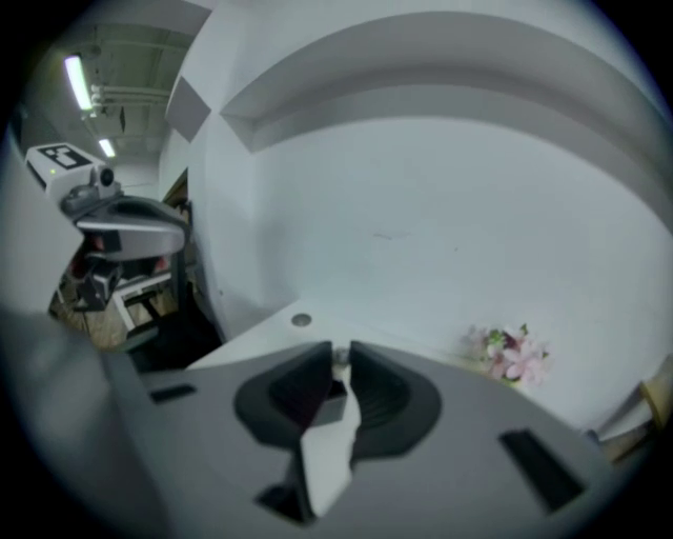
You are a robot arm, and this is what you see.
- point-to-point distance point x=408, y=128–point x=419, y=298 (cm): 40.2
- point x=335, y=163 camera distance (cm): 38.3
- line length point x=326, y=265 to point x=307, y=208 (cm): 18.8
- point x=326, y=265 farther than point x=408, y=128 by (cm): 22.7
